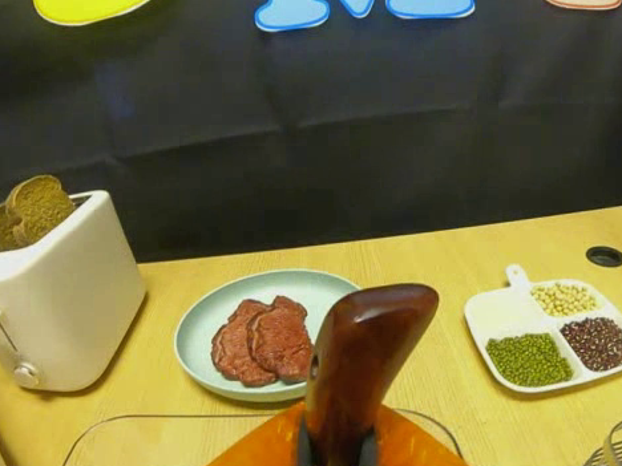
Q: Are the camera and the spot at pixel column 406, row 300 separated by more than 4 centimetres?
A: Yes.
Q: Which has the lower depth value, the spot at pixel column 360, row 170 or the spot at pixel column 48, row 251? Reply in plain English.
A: Comparing the spot at pixel column 360, row 170 and the spot at pixel column 48, row 251, the smaller distance from the camera belongs to the spot at pixel column 48, row 251.
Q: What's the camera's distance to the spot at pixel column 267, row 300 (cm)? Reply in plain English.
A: In camera coordinates, the spot at pixel column 267, row 300 has a depth of 48.8 centimetres.
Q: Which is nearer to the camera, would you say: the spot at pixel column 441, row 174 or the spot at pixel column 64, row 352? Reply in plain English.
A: In this photo, of the spot at pixel column 441, row 174 and the spot at pixel column 64, row 352, the one closer to the camera is the spot at pixel column 64, row 352.
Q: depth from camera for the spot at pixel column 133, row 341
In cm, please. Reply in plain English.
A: The depth of the spot at pixel column 133, row 341 is 45.0 centimetres.
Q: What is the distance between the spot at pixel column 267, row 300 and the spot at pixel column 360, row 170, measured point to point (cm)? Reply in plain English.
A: Measured point to point, the spot at pixel column 267, row 300 and the spot at pixel column 360, row 170 are 28.7 centimetres apart.
